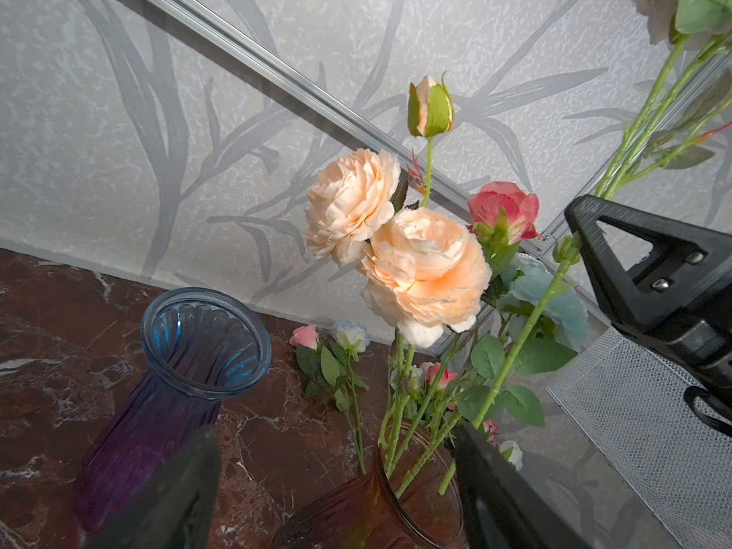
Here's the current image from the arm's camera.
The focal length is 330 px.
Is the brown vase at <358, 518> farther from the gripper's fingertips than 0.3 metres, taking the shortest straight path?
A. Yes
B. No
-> B. No
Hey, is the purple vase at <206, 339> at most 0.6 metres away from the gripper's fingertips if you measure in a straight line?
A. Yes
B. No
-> A. Yes
